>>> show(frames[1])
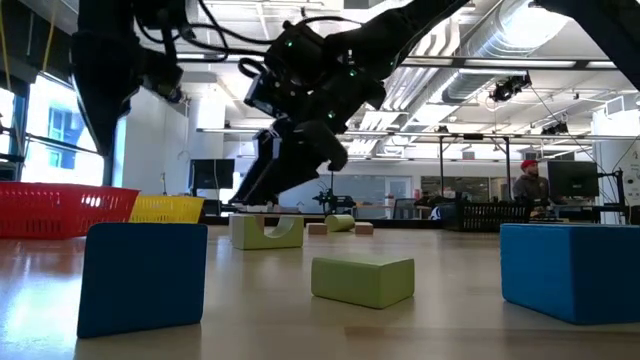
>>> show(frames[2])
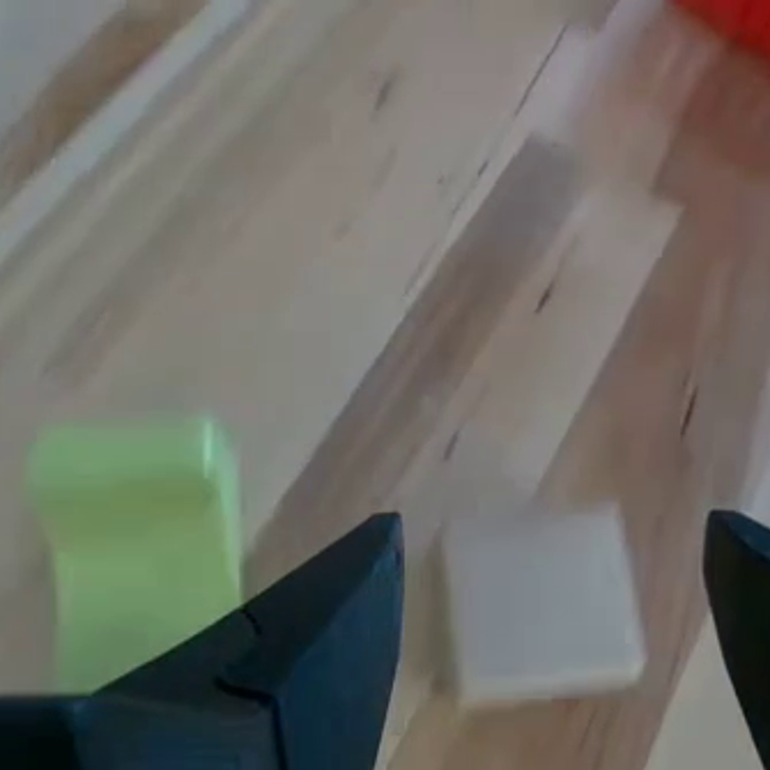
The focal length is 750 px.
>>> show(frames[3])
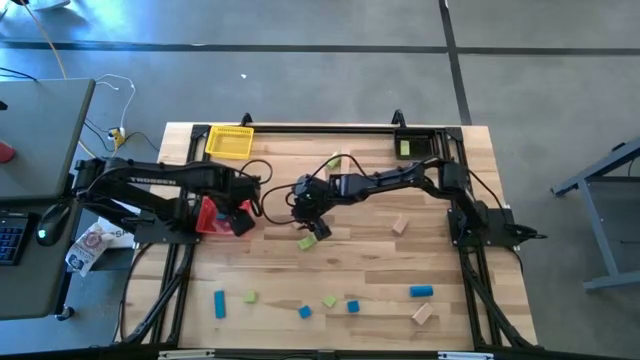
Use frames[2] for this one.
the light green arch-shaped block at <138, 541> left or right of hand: Left.
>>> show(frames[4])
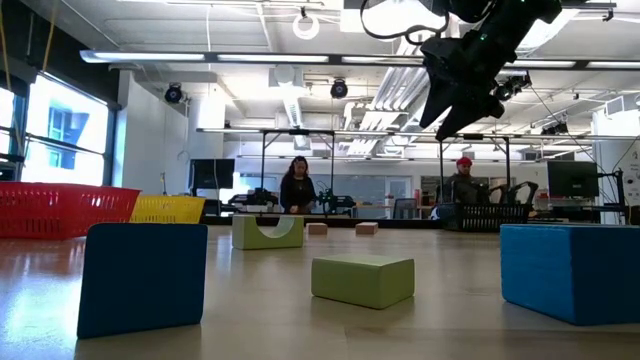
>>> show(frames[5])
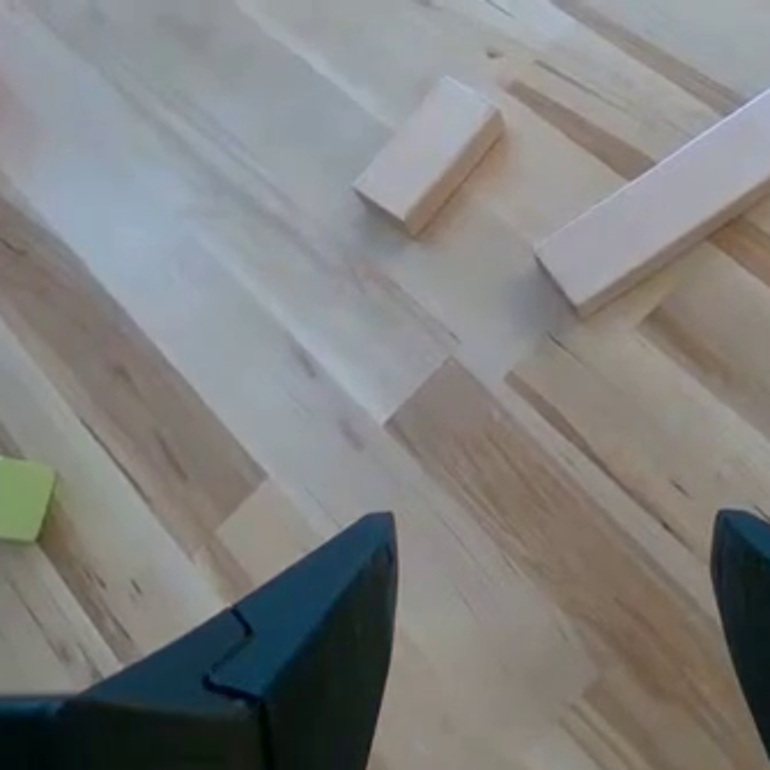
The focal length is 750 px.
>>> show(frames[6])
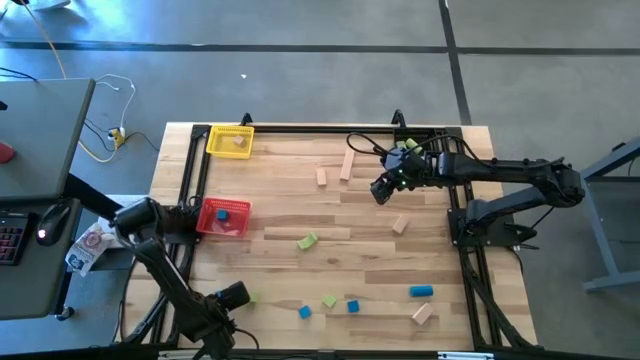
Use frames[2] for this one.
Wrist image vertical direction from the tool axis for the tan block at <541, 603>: Down.
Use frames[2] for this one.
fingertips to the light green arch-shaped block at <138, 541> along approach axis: 1.3 cm.
